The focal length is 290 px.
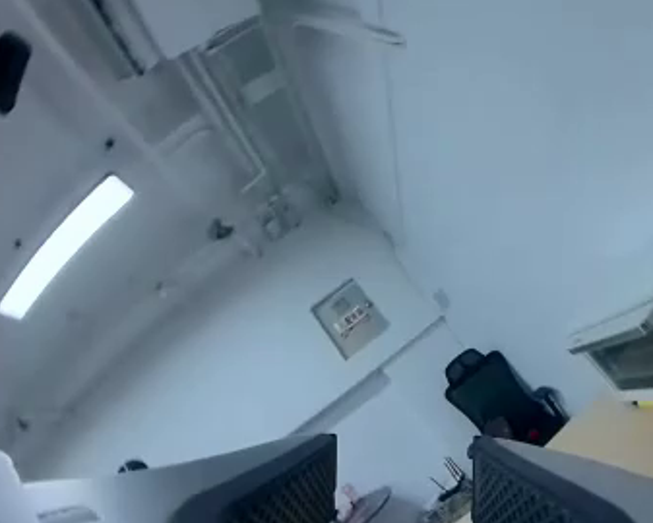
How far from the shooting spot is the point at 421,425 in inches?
76.63

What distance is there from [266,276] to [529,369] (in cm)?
236.0

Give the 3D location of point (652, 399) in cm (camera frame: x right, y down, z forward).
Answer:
(68.3, 28.8, 33.6)

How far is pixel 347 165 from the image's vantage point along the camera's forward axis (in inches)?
92.54

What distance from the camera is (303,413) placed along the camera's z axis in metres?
2.227

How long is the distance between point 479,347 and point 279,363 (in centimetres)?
165.8

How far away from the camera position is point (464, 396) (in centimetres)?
176.6

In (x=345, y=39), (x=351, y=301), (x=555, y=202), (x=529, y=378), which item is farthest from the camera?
(x=351, y=301)

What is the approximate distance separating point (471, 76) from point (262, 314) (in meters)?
2.423

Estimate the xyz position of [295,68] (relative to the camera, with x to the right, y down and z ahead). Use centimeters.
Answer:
(-25.8, -129.0, 187.8)

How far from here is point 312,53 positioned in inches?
62.89

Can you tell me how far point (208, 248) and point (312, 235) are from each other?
947 mm

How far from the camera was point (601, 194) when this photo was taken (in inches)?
21.11

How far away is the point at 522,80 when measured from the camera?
594 mm

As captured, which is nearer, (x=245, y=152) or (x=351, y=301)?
(x=245, y=152)

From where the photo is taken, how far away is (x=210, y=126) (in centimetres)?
199.2

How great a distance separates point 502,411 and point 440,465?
0.669 meters

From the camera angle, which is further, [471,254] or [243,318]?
[243,318]

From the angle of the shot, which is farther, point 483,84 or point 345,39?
point 345,39

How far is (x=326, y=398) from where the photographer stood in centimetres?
222.3

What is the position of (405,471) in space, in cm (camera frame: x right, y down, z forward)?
(53.3, 160.6, 184.2)

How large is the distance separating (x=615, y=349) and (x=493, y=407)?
1.523 m

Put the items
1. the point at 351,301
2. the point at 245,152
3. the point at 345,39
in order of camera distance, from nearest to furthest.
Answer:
the point at 345,39 → the point at 245,152 → the point at 351,301
